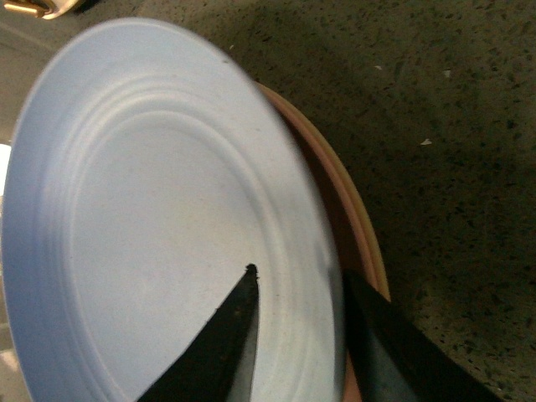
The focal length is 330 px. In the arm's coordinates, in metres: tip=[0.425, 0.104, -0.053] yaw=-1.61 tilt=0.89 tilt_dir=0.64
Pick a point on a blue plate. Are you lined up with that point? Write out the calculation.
Blue plate: pixel (151, 217)
Spot straight below the gripper: (294, 279)
Error right in the picture ≈ -0.094 m
Error up in the picture ≈ 0.024 m
Picture right, in the arm's axes = (cos(yaw), sin(yaw)) = (cos(-1.61), sin(-1.61)) = (-0.039, -0.999)
Picture up, in the arm's axes = (-sin(yaw), cos(yaw)) = (0.999, -0.039)
Move = error right × picture right + error up × picture up = -0.094 × (-0.039, -0.999) + 0.024 × (0.999, -0.039) = (0.028, 0.093) m
Goal = tip + move = (0.425, 0.104) + (0.028, 0.093) = (0.453, 0.197) m
Distance to move = √(0.028² + 0.093²) = 0.097 m
Lined up (within 0.02 m)? 0.097 ≥ 0.02, so no
